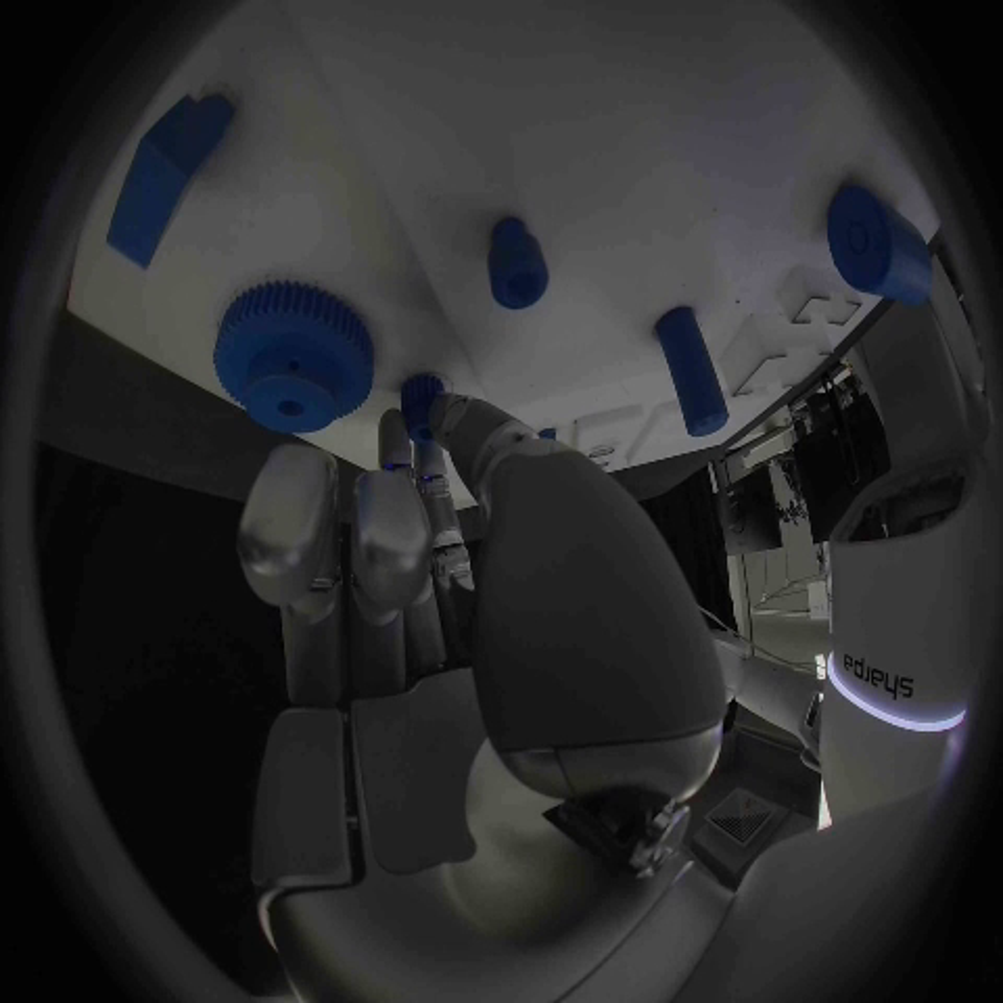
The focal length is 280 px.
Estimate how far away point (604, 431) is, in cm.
20.0
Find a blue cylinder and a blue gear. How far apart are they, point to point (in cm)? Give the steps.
Blue cylinder: at (705, 412), depth: about 7.8 cm
Blue gear: at (293, 356), depth: about 7.1 cm
Offset in the image plane: about 13.6 cm
Depth offset = 7.8 - 7.1 = 0.7 cm
Straight-line distance = sqrt(offset in the image plane^2 + depth offset^2) = sqrt(13.6^2 + 0.7^2) = 13.6 cm
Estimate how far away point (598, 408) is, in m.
0.182
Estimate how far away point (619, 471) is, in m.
0.353
